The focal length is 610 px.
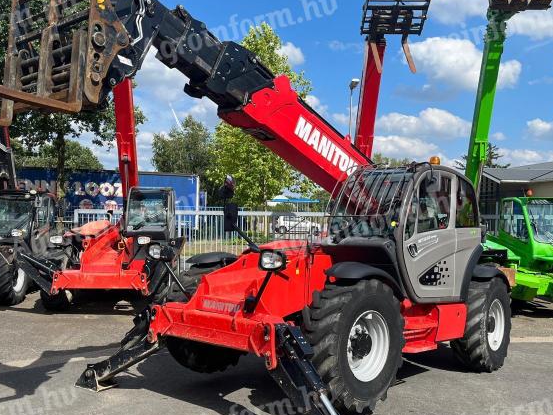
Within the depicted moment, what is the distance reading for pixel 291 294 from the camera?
228 inches

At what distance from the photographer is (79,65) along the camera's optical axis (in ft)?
16.1

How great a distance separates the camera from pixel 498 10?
1253 centimetres

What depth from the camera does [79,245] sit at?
1314 centimetres

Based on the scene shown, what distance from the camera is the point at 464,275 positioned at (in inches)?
278

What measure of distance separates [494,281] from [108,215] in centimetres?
1054

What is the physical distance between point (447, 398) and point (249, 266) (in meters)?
2.43

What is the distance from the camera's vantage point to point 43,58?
493cm

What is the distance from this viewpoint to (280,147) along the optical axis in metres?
8.20

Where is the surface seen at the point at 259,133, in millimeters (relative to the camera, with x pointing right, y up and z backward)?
(-228, 972, -8063)

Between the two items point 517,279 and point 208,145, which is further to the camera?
point 208,145

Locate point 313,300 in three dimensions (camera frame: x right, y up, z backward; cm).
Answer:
(32, -80, -525)

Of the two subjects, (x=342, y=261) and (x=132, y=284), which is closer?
(x=342, y=261)

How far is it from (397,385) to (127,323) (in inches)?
204

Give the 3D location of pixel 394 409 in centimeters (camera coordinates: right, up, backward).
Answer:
(113, -194, -587)

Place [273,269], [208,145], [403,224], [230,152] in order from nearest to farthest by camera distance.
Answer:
[273,269], [403,224], [230,152], [208,145]

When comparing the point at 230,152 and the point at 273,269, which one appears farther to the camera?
the point at 230,152

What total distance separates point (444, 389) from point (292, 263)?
7.69ft

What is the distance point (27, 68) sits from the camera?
5.12m

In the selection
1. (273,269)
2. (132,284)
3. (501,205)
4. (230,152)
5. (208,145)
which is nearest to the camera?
(273,269)

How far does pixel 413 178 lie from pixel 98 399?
399 cm

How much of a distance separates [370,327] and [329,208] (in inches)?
82.5

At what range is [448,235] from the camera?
692cm
